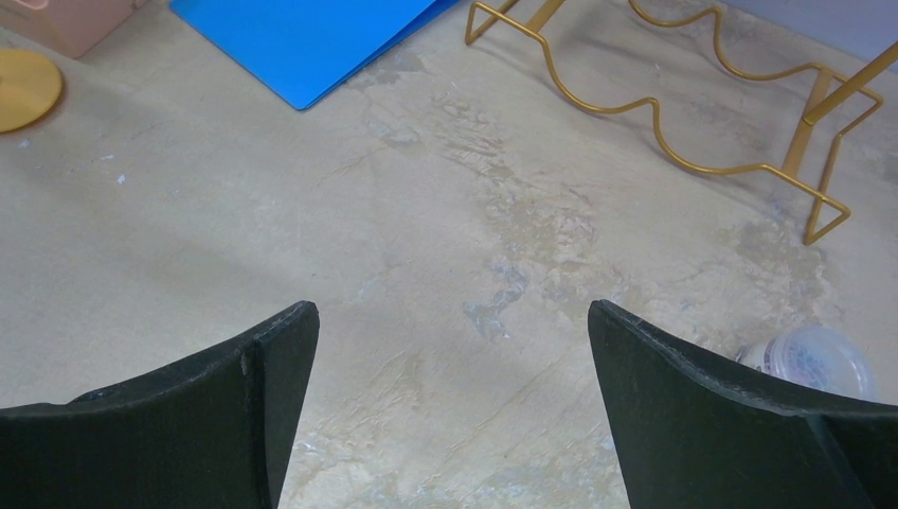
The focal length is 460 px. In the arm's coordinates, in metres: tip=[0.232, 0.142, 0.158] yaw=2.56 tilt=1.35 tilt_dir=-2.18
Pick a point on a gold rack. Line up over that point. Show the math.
Gold rack: pixel (821, 103)
Going straight down, the gripper lands at: (421, 392)
Error right in the image ~ 0.317 m
Error up in the image ~ 0.228 m
Image right, in the arm's axes = (cos(yaw), sin(yaw)) = (cos(2.56), sin(2.56)) = (-0.836, 0.549)
Image up, in the arm's axes = (-sin(yaw), cos(yaw)) = (-0.549, -0.836)
Move = error right * image right + error up * image up = 0.317 * (-0.836, 0.549) + 0.228 * (-0.549, -0.836) = (-0.390, -0.017) m
New position = tip + move = (0.232, 0.142) + (-0.390, -0.017) = (-0.158, 0.125) m
Length of the move = sqrt((-0.390)**2 + (-0.017)**2) = 0.390 m
Lined up before moving (within 0.02 m)? 0.390 >= 0.02, so no
